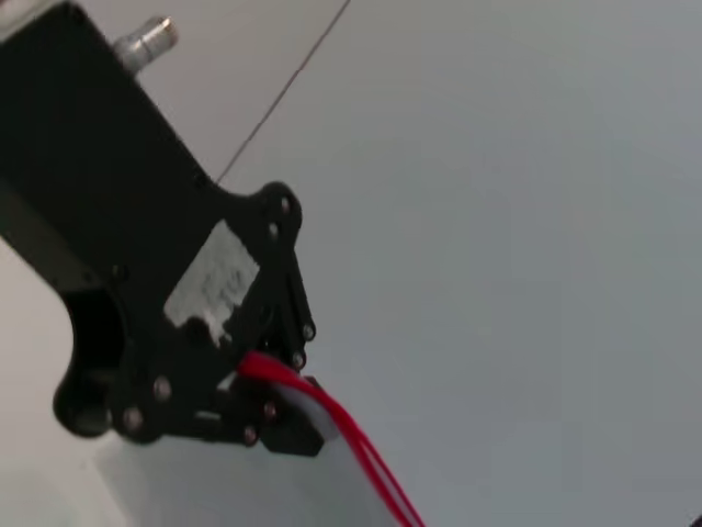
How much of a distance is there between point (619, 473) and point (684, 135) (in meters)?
0.189

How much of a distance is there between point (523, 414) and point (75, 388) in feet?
0.905

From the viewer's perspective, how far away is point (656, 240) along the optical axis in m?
0.366

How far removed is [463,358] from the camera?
408 mm

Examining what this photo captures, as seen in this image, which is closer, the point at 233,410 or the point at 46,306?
the point at 233,410

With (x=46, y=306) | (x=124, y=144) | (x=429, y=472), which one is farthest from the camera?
(x=46, y=306)

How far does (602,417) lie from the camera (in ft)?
1.202

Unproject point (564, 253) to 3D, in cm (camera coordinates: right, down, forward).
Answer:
(12.1, -0.7, 39.1)

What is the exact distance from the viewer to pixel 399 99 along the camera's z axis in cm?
46.7

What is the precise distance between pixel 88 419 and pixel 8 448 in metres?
0.317

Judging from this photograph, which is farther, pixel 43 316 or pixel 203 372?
pixel 43 316

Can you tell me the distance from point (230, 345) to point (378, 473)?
0.208 feet

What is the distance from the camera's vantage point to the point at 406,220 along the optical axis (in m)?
0.444

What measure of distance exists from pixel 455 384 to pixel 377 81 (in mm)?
222

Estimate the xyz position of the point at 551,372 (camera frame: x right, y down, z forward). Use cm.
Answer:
(11.1, 6.2, 38.3)

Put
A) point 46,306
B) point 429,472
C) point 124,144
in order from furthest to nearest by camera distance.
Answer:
point 46,306, point 429,472, point 124,144

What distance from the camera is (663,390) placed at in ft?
1.157

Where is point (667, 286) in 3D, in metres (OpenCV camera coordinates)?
(0.166, 0.011, 0.360)

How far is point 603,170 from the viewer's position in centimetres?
38.8

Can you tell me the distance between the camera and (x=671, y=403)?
349 mm

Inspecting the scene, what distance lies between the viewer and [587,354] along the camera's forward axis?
37.6 centimetres

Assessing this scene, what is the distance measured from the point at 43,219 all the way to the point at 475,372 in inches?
11.90

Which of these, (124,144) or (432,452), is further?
(432,452)
